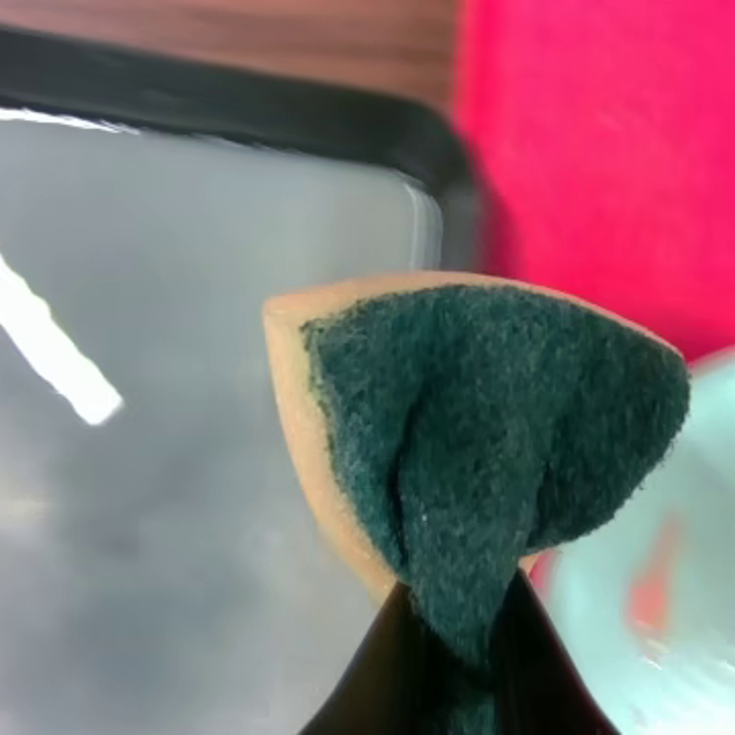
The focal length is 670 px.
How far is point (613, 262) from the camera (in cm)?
23.3
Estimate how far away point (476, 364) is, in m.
0.08
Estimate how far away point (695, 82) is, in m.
0.24
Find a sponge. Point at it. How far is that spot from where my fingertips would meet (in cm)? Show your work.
Where the fingertips would meet: at (459, 603), depth ≈ 9.5 cm
Sponge: at (499, 397), depth ≈ 8.1 cm
Ahead = object depth - fingertip depth = 8.1 - 9.5 = -1.4 cm
Right of the fingertips ≈ 0.5 cm
Down from the fingertips ≈ -3.0 cm
Distance = √(ahead² + right² + down²) = √((-1.4)² + 0.5² + (-3.0)²) = 3.3 cm
